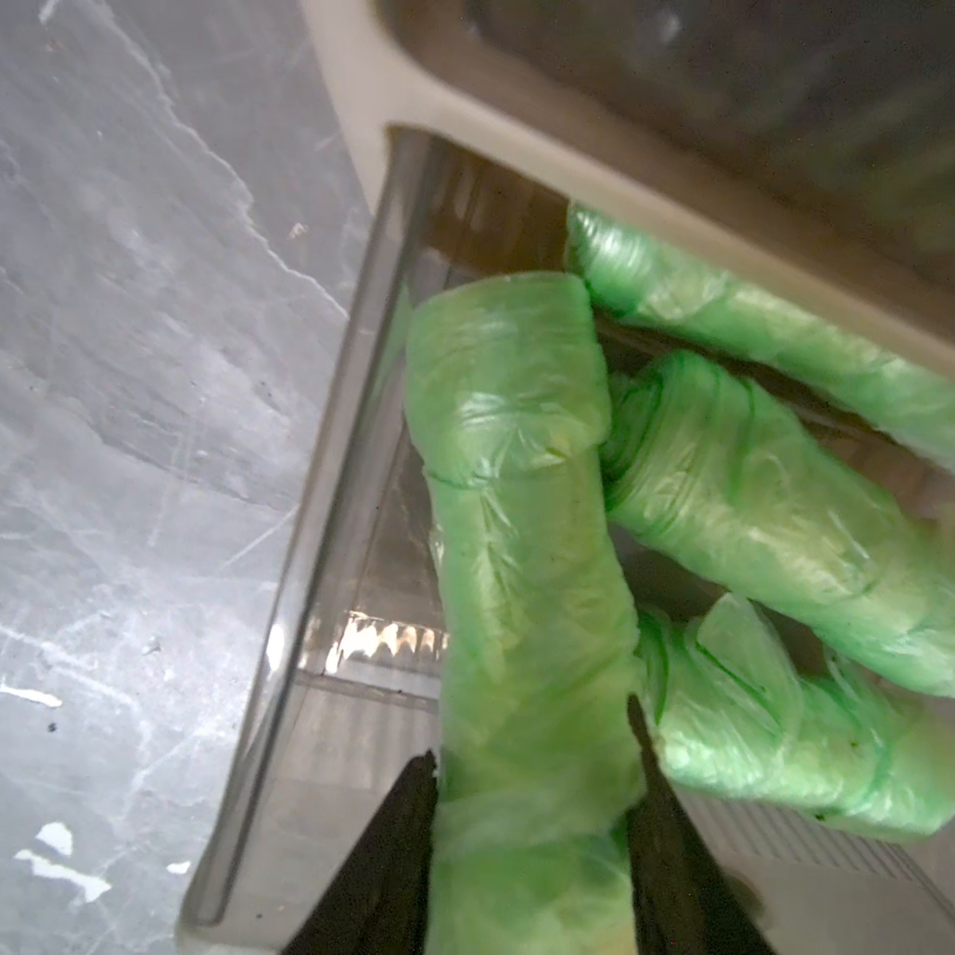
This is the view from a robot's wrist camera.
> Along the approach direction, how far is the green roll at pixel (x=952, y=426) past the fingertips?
Still 3.9 centimetres.
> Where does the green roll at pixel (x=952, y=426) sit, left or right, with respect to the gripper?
Right for the green roll at pixel (x=952, y=426).
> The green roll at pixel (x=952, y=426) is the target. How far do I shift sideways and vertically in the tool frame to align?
You'd move 8.6 centimetres right and 4.9 centimetres up.
